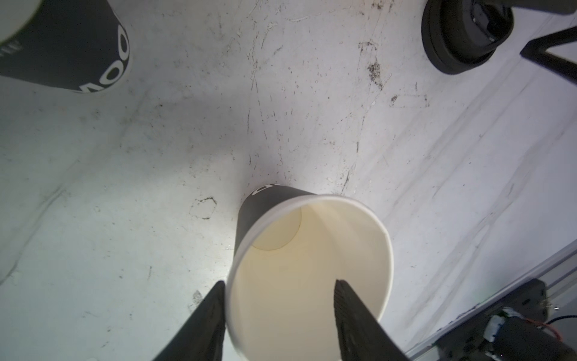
The camera sees the point at column 430, row 22 at a depth of 0.21 m.
Subtracting the depth of the point at column 217, row 135 from that of the point at column 514, row 290 gives 0.12 m.
In terms of distance to the camera, between the point at column 434, row 337 and the point at column 120, row 186 the larger belongs to the point at column 434, row 337.
The camera sees the point at column 502, row 109 at a depth of 0.26 m.
Seen from the camera, the point at column 209, row 233 lies at a depth of 0.19 m.
The distance of the point at column 514, row 290 from the point at column 434, row 337 is about 0.15 m.
The actual distance between the point at column 502, row 109 and the point at column 209, row 233 is close to 0.38 m.
